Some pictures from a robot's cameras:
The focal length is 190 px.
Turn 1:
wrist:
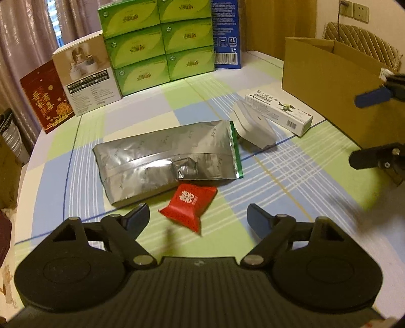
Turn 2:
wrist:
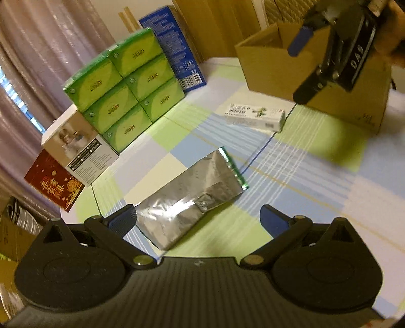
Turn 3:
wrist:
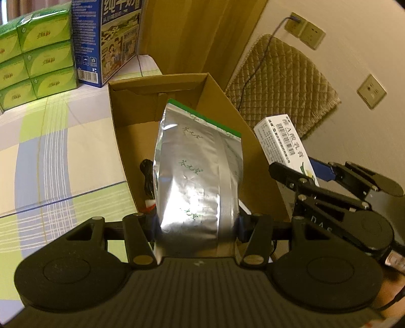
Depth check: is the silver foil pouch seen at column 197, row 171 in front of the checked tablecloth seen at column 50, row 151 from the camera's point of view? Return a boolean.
true

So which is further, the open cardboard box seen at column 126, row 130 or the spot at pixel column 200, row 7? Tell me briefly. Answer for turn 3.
The spot at pixel column 200, row 7, by depth.

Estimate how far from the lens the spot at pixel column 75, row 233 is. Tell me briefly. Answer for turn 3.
Close to 7.1 centimeters.

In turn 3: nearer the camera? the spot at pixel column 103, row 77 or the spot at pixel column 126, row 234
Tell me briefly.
Going with the spot at pixel column 126, row 234.

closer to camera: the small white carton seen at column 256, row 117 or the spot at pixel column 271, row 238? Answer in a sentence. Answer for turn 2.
The spot at pixel column 271, row 238 is in front.

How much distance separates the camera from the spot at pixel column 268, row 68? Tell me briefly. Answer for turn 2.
Somewhere near 33.6 centimeters.

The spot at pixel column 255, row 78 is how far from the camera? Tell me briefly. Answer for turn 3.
70.0 centimeters or so.

